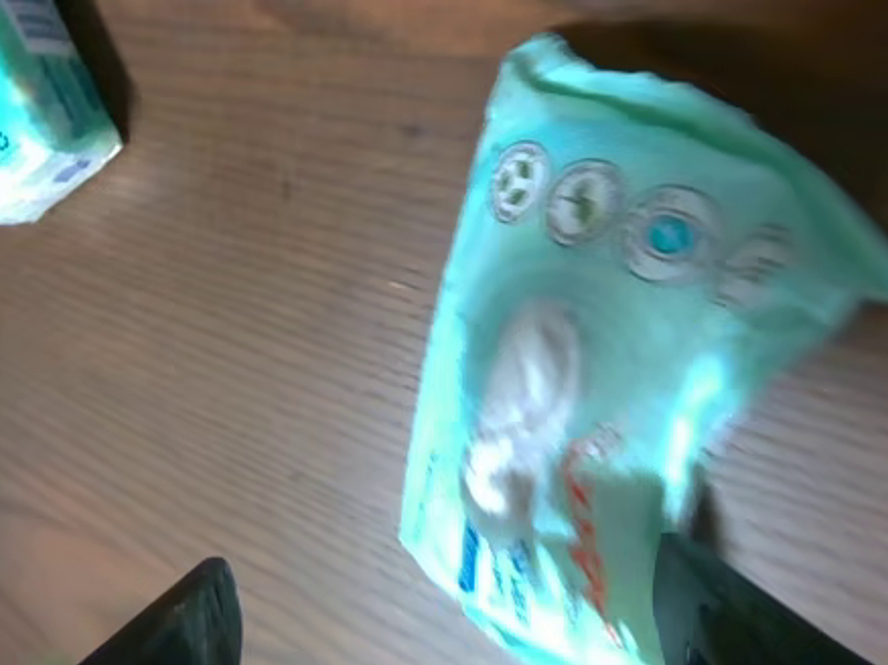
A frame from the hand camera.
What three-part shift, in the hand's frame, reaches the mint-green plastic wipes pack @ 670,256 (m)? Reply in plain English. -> 0.035 m to the right, 0.045 m up and 0.022 m forward to reach the mint-green plastic wipes pack @ 670,256.
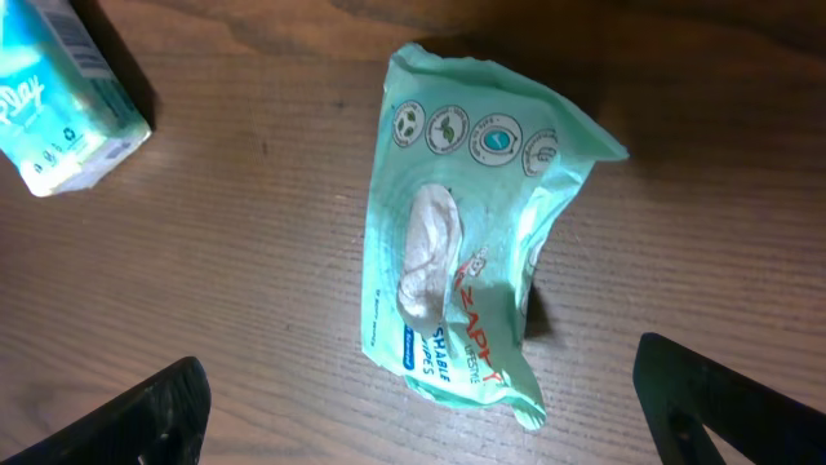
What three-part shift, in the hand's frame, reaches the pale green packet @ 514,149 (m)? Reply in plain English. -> 0.028 m to the right, 0.045 m up and 0.038 m forward to reach the pale green packet @ 514,149.
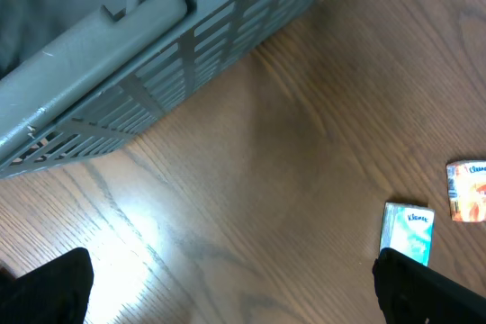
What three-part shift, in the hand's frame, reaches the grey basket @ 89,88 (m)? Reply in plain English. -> 0.056 m to the left, 0.048 m up and 0.047 m forward to reach the grey basket @ 89,88.
